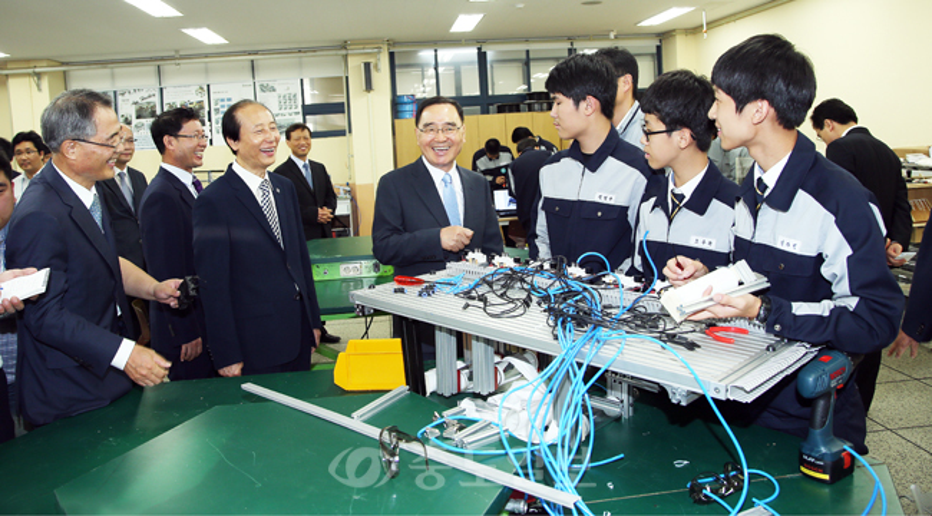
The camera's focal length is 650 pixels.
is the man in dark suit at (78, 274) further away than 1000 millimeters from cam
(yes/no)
yes
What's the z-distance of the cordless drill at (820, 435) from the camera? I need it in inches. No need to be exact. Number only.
50
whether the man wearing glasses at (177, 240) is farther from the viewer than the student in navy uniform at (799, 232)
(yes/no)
yes
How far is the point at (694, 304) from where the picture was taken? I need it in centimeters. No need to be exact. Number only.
124
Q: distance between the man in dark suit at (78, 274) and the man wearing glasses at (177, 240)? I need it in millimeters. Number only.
784
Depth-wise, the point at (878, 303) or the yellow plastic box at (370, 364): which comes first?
point at (878, 303)
